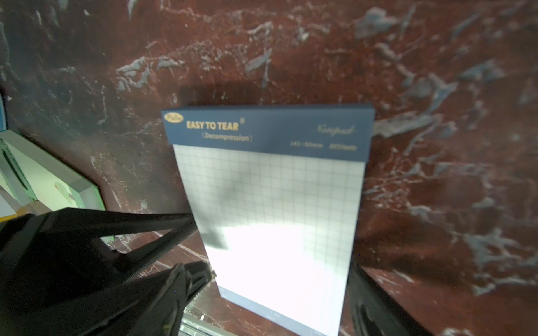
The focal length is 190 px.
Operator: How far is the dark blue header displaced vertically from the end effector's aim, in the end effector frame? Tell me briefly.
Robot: Should be 6.3 cm up.
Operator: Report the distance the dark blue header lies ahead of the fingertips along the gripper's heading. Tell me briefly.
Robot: 1.3 cm or so.
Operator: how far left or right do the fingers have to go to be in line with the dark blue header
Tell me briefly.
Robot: 0.9 cm to the left to line up with the dark blue header.
